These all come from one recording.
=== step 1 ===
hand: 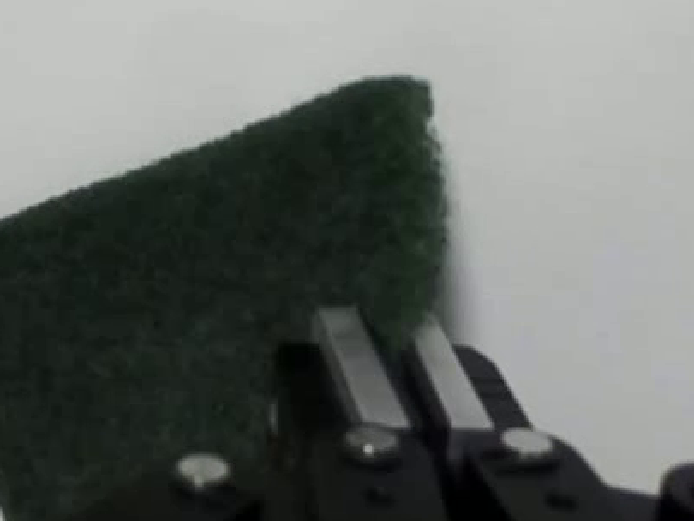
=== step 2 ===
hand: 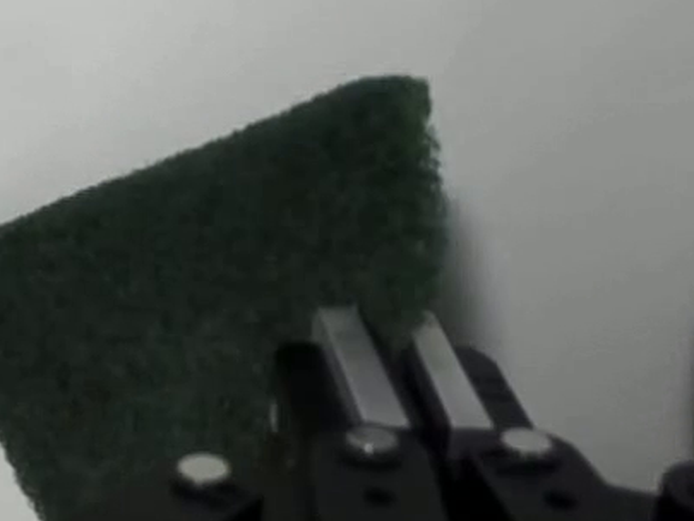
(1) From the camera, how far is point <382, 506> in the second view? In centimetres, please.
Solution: 11.5 cm
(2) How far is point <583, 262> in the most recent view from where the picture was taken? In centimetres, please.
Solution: 21.0 cm
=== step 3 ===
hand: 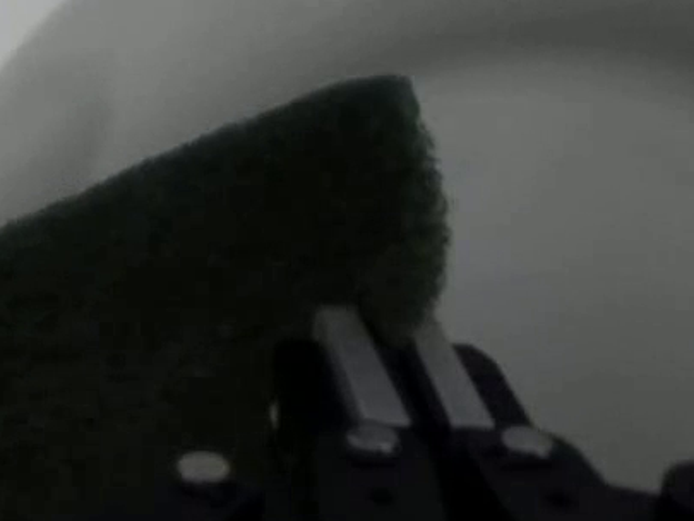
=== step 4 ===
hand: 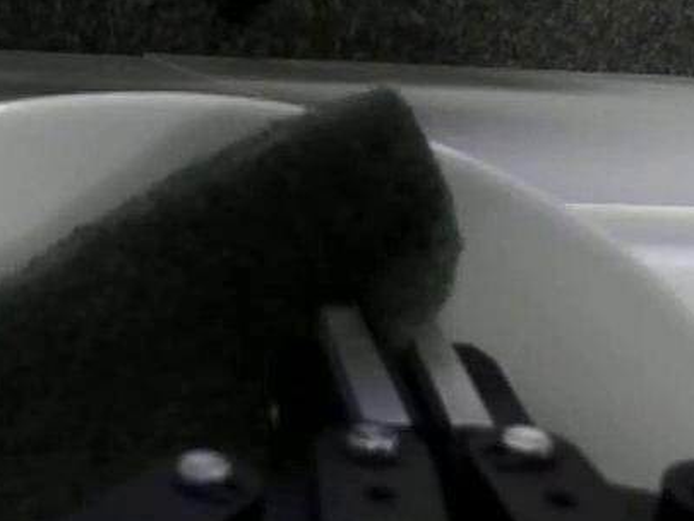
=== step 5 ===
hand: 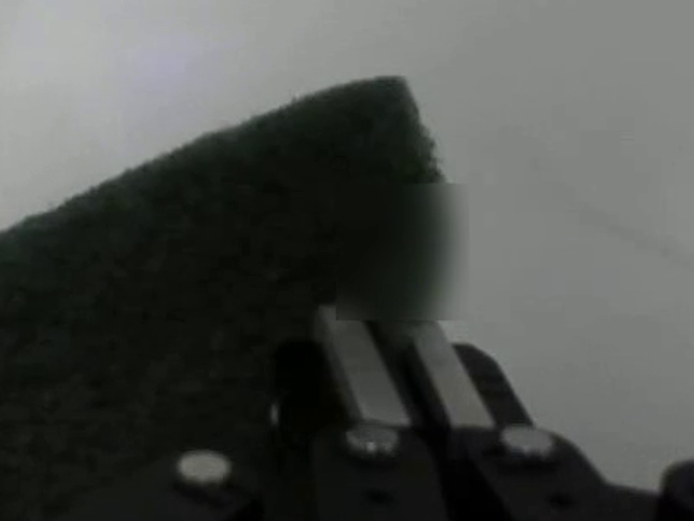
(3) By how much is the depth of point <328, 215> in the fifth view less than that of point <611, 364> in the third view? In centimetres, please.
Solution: 4.7 cm
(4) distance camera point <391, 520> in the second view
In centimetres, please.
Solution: 11.3 cm
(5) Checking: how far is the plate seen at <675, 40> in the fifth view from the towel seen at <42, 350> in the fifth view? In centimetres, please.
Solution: 11.2 cm
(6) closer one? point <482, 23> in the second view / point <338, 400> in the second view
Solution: point <338, 400> in the second view
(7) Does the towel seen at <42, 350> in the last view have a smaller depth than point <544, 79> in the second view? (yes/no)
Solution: yes
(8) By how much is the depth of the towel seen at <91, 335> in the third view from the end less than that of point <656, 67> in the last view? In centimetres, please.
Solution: 3.7 cm
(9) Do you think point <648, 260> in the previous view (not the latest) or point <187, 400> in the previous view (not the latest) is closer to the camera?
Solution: point <187, 400> in the previous view (not the latest)
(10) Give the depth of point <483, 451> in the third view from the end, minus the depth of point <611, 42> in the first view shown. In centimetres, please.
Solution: -3.4 cm
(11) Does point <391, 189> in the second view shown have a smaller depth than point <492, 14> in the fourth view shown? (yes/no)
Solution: yes
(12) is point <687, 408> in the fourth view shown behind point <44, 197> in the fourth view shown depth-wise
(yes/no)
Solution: yes
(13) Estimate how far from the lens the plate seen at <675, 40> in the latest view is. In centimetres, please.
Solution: 20.1 cm
